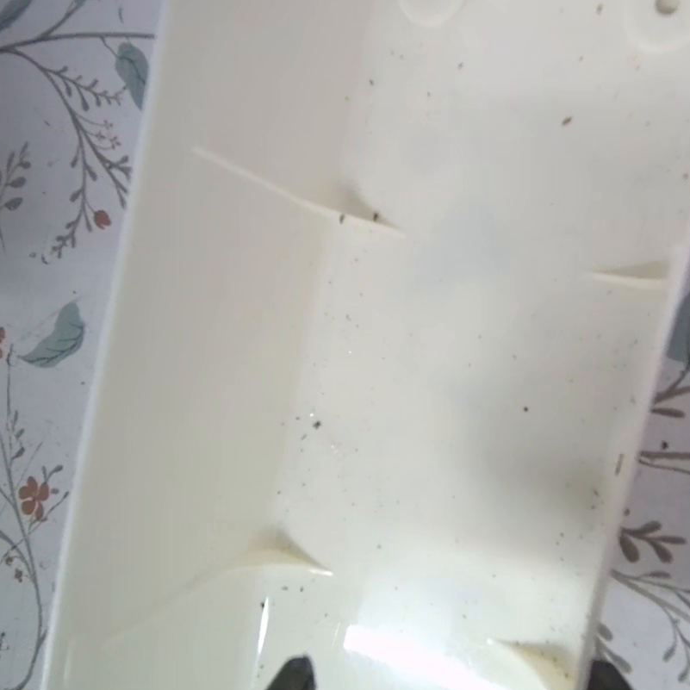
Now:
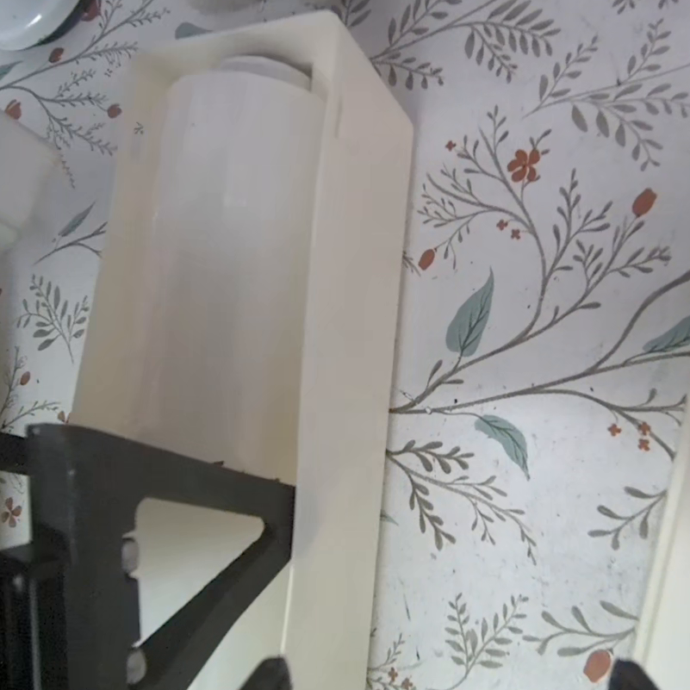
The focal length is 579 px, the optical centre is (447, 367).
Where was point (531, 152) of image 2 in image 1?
out of view
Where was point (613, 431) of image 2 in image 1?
out of view
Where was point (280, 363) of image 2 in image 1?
moved
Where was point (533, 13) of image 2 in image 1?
out of view
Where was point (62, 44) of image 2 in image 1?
out of view
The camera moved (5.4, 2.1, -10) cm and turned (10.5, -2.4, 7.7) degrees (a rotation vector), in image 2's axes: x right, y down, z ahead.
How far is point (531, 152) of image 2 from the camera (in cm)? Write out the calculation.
Match in image 1: out of view, so can't triangulate
Depth by eye ~ 22.5 cm
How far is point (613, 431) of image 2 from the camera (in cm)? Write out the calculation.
Match in image 1: out of view, so can't triangulate
Depth by eye ~ 20.3 cm
